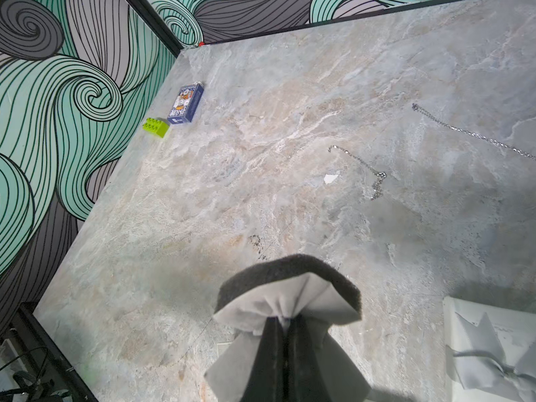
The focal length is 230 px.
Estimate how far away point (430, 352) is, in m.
0.215
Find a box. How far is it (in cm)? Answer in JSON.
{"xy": [189, 97], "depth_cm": 52.0}
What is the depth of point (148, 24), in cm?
64.4
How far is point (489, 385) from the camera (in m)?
0.166
